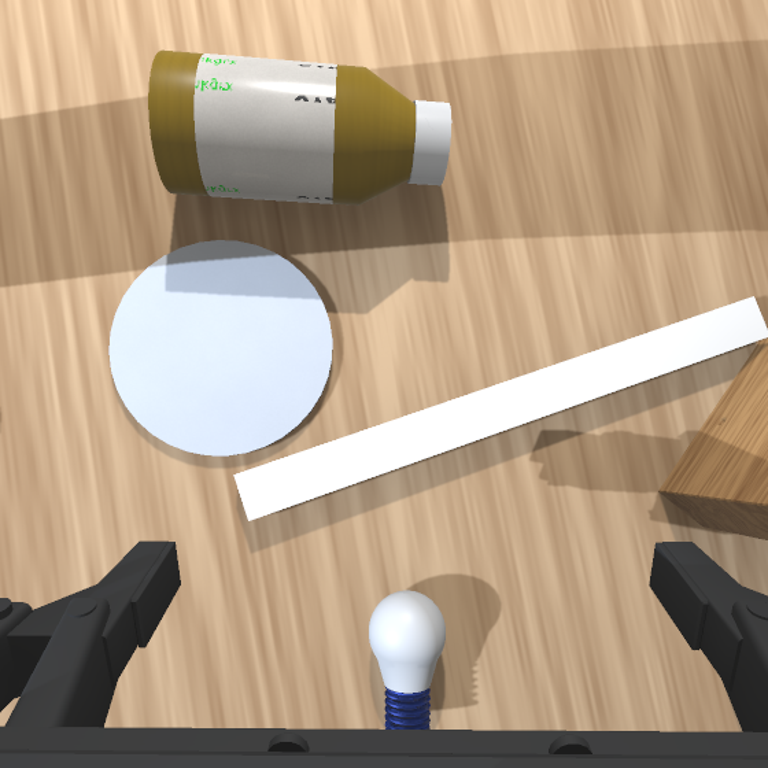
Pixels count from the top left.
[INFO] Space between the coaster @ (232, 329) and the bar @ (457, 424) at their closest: 7 mm
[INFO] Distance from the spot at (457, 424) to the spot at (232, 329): 98 mm
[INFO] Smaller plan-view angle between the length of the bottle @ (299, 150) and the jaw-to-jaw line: 2 degrees
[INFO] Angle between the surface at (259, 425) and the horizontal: 0 degrees
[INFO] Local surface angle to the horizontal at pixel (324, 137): 31 degrees
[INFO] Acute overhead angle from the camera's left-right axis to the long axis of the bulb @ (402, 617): 90 degrees
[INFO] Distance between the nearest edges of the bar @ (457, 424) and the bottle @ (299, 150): 82 mm
